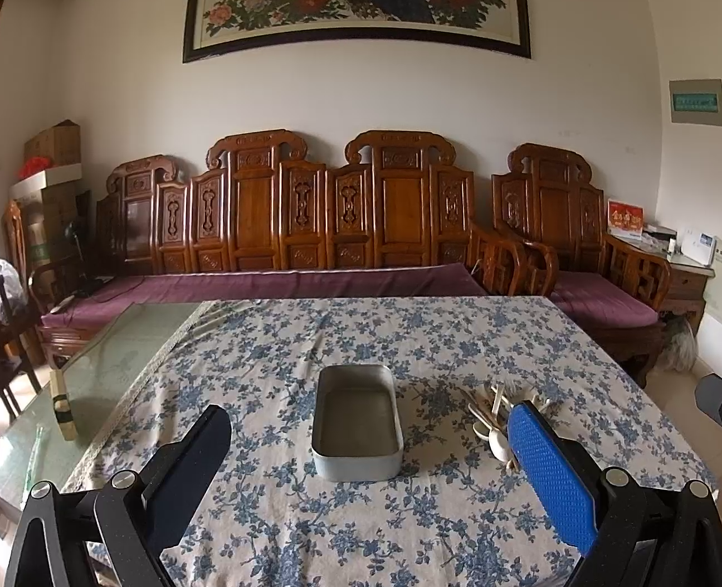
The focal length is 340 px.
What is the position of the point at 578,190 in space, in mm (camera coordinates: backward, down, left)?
(-1519, -568, -1164)

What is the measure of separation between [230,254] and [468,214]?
117.2 cm

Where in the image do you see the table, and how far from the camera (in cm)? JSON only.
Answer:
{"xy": [426, 544], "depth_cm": 31.9}

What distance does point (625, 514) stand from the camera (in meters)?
0.047

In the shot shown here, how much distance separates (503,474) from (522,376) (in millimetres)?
263

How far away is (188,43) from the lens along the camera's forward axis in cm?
130.3

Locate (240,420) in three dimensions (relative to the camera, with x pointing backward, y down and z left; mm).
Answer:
(-525, 211, 205)

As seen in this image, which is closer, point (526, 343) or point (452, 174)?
point (526, 343)

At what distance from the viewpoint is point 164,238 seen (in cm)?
159.8

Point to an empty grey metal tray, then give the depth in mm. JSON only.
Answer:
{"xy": [357, 421], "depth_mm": 526}

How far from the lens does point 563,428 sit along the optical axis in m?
0.474

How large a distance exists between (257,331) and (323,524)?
0.540m

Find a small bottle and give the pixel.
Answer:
(61, 404)

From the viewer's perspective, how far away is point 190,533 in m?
0.314

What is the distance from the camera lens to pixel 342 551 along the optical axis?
1.032 ft

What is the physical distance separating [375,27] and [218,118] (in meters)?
0.914

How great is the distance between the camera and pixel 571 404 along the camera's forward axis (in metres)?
0.527

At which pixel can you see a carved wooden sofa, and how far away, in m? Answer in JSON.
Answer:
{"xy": [315, 221], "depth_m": 1.583}

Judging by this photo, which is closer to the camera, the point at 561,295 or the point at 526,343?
the point at 526,343

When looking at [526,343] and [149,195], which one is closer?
[526,343]

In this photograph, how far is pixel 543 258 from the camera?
1.165 metres
